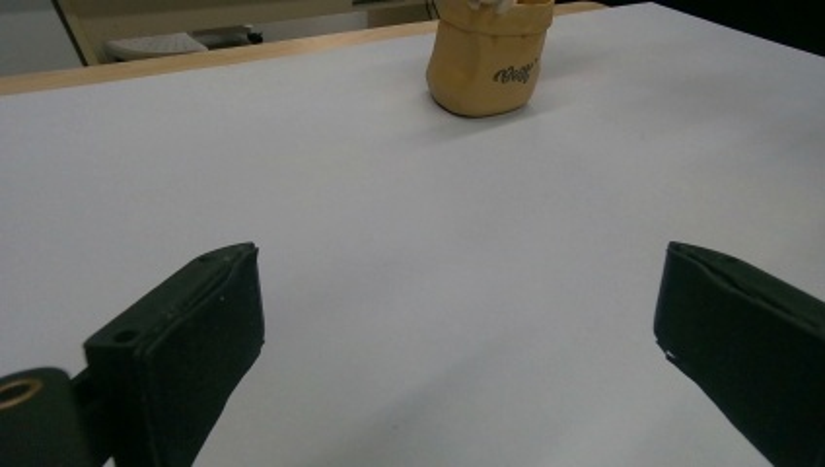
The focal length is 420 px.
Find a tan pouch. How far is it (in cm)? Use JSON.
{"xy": [485, 61], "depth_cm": 28.4}
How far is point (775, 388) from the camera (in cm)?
6.2
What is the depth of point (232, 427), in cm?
14.3
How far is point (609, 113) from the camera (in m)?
0.337
